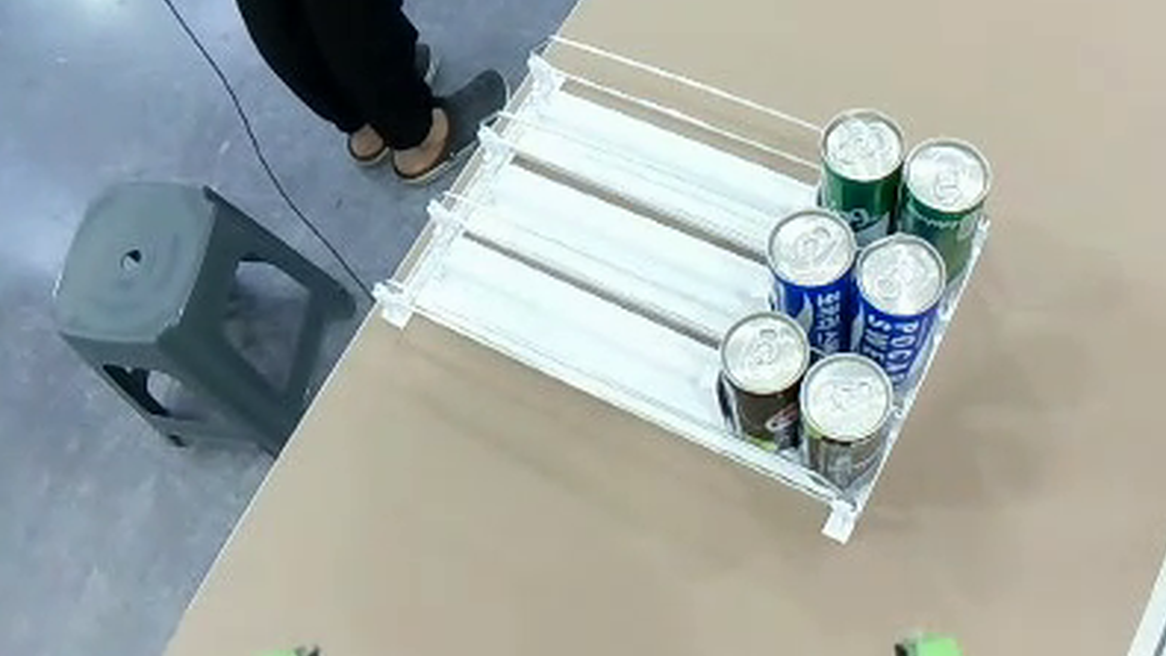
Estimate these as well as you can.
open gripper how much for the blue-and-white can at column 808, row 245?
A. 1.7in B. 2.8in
A.
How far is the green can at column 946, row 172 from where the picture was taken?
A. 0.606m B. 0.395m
A.
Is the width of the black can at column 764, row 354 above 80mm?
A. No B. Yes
A.
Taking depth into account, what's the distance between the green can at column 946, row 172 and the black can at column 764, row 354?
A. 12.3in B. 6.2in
B.
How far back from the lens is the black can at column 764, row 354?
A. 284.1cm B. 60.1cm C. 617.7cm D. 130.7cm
B.
